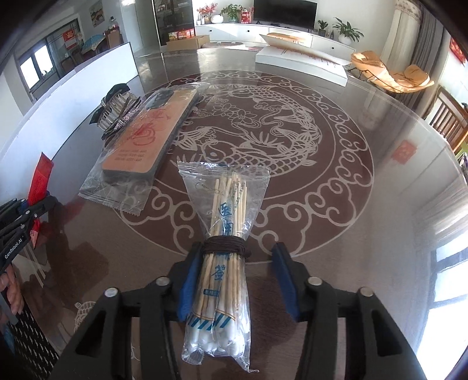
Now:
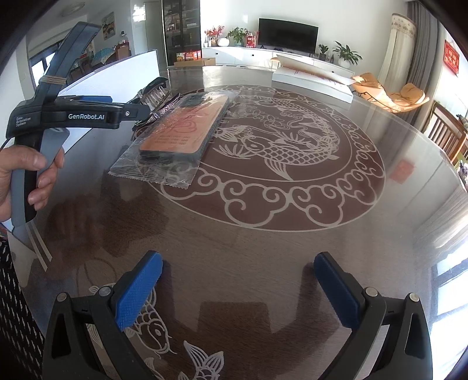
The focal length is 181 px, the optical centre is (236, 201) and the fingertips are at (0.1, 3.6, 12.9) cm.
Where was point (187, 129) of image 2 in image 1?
[146, 140]
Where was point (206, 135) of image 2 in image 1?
[163, 146]
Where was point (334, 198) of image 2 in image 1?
[298, 221]
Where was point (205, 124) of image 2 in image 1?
[165, 132]
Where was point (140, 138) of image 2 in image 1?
[105, 151]
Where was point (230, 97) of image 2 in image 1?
[200, 90]
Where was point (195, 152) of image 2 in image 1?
[149, 171]
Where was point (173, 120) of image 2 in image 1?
[135, 128]
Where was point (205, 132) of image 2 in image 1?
[162, 143]
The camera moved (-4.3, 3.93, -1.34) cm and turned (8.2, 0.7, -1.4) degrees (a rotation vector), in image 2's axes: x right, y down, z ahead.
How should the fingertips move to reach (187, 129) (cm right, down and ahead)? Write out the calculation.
Same point in image 1: (146, 140)
Lens distortion: too large to triangulate
Estimated depth ≈ 19.1 cm
Right of the camera ≈ -5.6 cm
Down from the camera ≈ -8.2 cm
Offset = (right, down, depth) - fingertips = (-5.6, -8.2, 19.1) - (0.1, 3.6, 12.9) = (-5.7, -11.8, 6.2) cm
If I closed now, would that point be between the fingertips? no
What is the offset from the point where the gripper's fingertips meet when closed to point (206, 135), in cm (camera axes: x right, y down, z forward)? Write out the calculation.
Same point in image 1: (163, 146)
Lens distortion: too large to triangulate
Estimated depth ≈ 18.6 cm
Right of the camera ≈ -3.2 cm
Down from the camera ≈ -7.2 cm
Offset = (right, down, depth) - fingertips = (-3.2, -7.2, 18.6) - (0.1, 3.6, 12.9) = (-3.3, -10.8, 5.7) cm
If I closed now, would that point be between the fingertips? no
